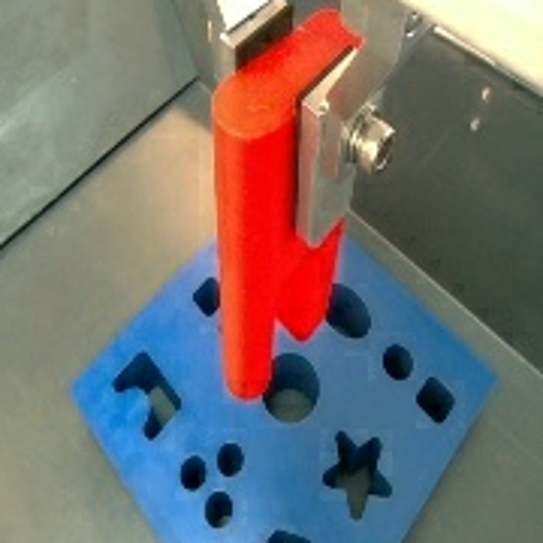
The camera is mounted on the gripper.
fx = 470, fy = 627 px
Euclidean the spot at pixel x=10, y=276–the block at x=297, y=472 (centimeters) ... 32.5
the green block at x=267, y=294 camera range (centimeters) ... can't see any green block
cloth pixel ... not in this picture
